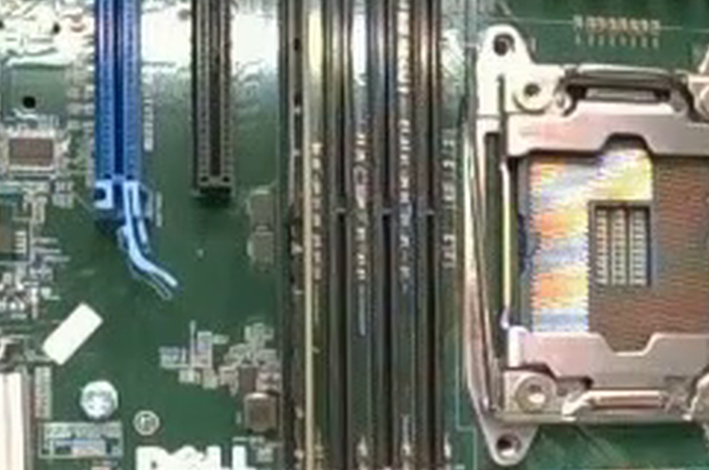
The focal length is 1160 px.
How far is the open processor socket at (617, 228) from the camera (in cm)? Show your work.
True size ~ 8.4 cm
Edges: (617, 69), (617, 421)
Size in the image = 421 - 69 = 352 px
Depth = focal length * true size / size in the image = 1160 * 8.4 / 352 = 27.7 cm
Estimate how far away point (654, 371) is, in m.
0.277
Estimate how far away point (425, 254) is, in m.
0.267
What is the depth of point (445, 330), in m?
0.272
